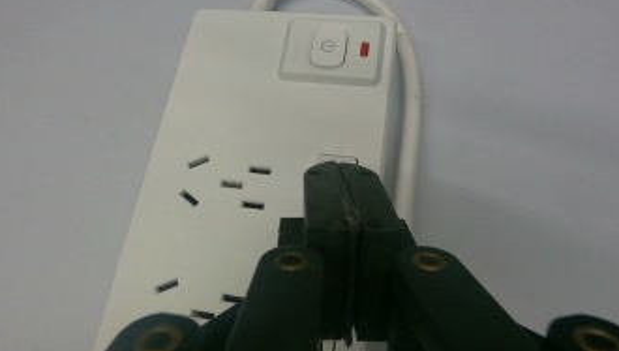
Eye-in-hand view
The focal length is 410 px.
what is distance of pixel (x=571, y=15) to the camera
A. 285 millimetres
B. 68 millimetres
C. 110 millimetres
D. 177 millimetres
D. 177 millimetres
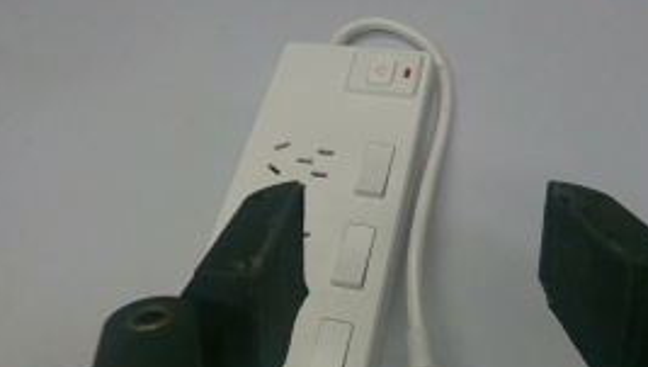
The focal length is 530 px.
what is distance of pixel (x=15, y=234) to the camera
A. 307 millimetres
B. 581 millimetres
A. 307 millimetres
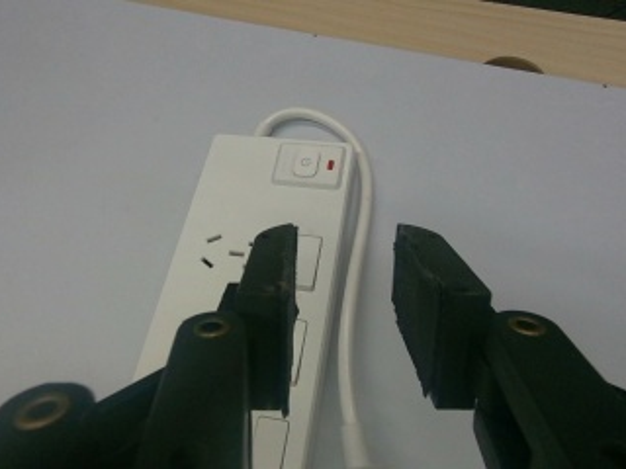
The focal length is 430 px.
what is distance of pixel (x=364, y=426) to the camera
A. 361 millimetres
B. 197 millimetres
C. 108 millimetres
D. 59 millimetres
B. 197 millimetres
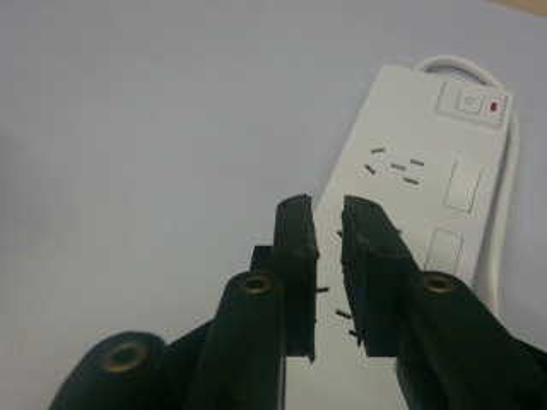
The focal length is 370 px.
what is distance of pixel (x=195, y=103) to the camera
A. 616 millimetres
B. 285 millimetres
B. 285 millimetres
